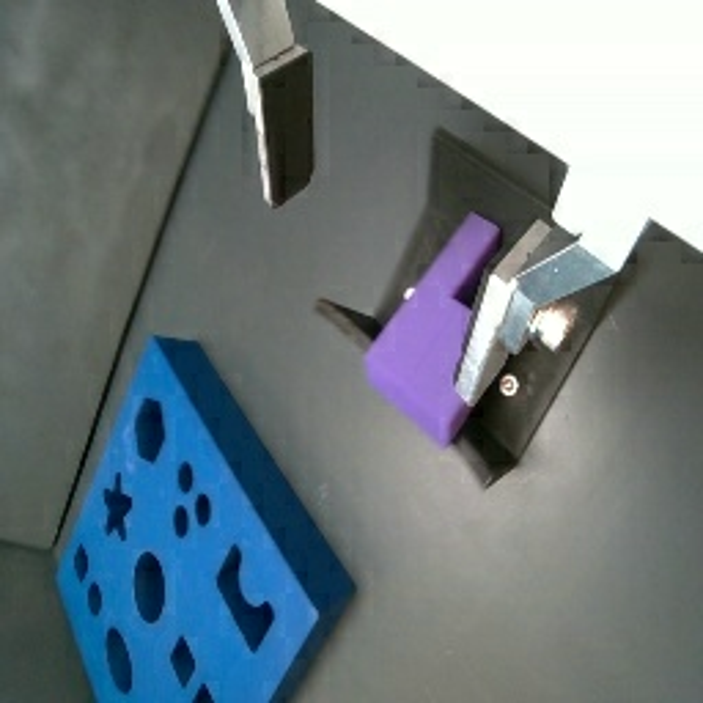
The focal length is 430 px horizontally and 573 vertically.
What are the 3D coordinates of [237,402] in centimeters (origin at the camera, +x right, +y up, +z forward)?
(-9.4, -3.2, 38.2)

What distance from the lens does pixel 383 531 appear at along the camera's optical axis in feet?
0.998

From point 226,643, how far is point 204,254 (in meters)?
0.259

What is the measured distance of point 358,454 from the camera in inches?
12.51

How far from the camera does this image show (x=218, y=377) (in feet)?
1.289

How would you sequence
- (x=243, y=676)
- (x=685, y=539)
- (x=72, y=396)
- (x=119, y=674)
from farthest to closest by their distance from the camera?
(x=72, y=396) → (x=119, y=674) → (x=243, y=676) → (x=685, y=539)

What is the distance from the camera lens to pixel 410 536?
0.962 feet

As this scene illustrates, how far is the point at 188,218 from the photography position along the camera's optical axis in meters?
0.432

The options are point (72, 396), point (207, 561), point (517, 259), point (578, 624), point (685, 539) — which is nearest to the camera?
point (517, 259)

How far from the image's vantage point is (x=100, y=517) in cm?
39.6

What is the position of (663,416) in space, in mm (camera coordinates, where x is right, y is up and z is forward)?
(169, -25, 225)

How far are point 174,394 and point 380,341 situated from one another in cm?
20.3

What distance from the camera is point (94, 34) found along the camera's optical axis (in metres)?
0.383

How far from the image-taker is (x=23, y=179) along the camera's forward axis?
1.327 ft

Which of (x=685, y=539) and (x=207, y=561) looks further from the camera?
(x=207, y=561)

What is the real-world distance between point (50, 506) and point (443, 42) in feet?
1.939

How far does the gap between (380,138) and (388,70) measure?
4.0 centimetres

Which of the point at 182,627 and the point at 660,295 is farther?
the point at 182,627

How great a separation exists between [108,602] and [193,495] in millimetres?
136

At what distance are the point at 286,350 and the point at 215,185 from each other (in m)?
0.153

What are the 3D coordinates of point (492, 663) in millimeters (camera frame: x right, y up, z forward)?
(92, -142, 262)

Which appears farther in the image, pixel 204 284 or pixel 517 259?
pixel 204 284

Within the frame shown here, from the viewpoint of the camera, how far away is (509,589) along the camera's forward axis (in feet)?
0.851
